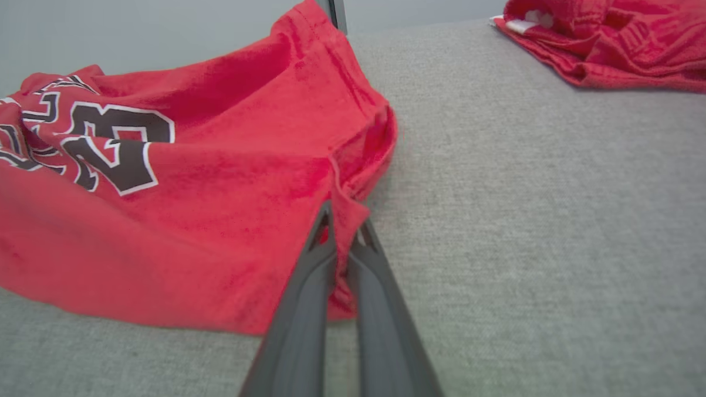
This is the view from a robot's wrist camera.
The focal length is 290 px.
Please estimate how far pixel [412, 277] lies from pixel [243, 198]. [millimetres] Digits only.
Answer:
89
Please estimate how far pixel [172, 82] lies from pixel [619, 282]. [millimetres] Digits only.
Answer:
256
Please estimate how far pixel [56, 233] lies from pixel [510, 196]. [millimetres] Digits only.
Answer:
214
